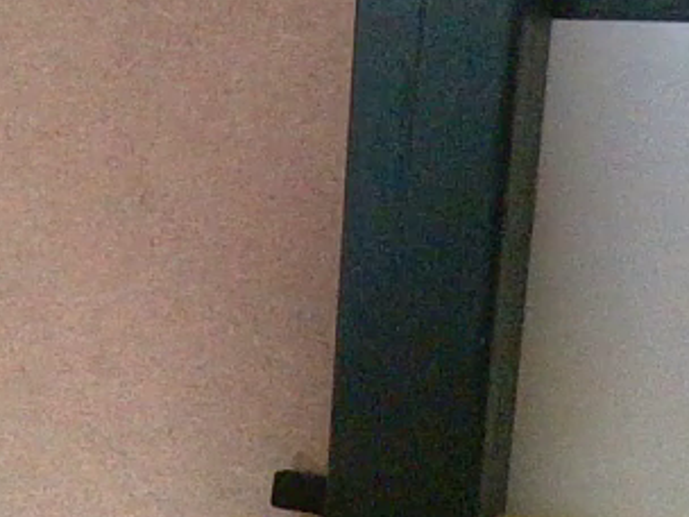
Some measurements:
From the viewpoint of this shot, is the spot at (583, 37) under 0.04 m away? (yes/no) no
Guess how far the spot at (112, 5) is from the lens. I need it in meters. That's 0.106 m.
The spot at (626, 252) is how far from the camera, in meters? It's 0.088 m away.
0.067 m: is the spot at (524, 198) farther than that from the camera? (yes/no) yes
